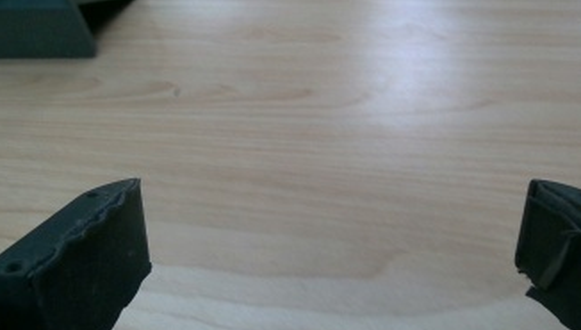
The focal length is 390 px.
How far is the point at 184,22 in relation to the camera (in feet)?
0.96

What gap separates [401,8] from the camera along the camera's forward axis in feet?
0.92

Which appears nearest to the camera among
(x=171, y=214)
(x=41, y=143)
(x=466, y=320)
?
(x=466, y=320)

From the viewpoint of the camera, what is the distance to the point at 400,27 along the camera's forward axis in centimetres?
26.4

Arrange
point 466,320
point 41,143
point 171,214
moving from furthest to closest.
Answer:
1. point 41,143
2. point 171,214
3. point 466,320

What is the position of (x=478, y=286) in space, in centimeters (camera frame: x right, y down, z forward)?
(7.0, 4.5, 14.2)

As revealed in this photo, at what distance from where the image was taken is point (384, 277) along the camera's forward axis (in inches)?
5.82

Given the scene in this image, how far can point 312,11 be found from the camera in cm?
28.6

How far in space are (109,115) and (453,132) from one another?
0.626 ft

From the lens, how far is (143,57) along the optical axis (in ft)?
0.86

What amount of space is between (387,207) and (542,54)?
153mm

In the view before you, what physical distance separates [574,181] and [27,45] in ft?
1.09

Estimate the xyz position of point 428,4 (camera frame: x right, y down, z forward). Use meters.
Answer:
(0.101, -0.117, 0.281)

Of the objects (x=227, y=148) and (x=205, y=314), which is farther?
(x=227, y=148)

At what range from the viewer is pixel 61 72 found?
261mm

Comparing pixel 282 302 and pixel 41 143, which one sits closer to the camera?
pixel 282 302

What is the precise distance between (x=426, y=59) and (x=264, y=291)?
172 millimetres

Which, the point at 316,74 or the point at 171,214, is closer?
the point at 171,214

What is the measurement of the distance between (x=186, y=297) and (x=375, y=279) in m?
0.07

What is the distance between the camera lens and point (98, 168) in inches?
7.85

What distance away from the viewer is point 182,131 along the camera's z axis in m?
0.21

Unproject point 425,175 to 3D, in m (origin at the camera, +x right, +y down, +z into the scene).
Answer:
(0.062, 0.005, 0.178)

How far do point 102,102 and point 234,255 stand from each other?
0.457 ft
